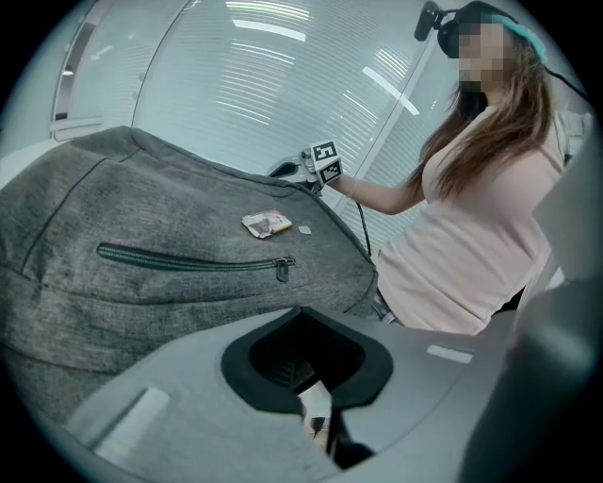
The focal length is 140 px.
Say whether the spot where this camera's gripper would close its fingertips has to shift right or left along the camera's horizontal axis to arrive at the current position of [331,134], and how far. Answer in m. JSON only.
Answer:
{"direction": "right", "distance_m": 0.109}

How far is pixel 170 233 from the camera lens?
8.9 centimetres

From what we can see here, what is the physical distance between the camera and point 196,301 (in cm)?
8.1

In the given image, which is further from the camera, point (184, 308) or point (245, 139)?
point (245, 139)

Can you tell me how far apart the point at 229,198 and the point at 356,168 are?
0.541 metres

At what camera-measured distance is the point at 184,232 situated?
101mm

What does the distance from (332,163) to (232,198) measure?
0.226 meters

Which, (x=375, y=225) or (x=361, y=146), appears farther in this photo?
(x=375, y=225)

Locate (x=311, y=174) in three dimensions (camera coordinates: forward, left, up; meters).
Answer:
(0.330, -0.025, 0.159)

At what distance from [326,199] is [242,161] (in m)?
0.386

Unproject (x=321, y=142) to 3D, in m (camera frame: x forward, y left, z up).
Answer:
(0.311, -0.051, 0.240)

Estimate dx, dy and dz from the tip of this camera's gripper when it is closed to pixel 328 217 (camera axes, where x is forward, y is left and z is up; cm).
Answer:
(18.2, -4.9, 10.0)

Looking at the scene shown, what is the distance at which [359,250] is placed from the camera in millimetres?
244

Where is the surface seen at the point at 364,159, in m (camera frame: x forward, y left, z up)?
(0.521, -0.263, 0.334)

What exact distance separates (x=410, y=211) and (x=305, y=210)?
28.62 inches

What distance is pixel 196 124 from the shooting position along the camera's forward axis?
1.295 ft

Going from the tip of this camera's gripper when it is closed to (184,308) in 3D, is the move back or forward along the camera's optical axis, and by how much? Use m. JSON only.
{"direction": "back", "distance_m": 0.037}

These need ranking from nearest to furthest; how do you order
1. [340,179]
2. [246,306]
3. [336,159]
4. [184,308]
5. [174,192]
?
[184,308]
[246,306]
[174,192]
[336,159]
[340,179]

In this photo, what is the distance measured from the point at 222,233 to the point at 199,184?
0.362ft

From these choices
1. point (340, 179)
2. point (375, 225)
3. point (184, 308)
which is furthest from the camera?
point (375, 225)

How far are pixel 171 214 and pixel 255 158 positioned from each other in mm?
511

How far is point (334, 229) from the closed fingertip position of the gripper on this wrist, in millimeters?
184

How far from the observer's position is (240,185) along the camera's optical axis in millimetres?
243

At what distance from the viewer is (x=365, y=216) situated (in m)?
0.677

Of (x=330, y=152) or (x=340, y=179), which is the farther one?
(x=340, y=179)

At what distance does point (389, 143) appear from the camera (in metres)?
0.487

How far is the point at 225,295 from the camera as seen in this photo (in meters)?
0.096
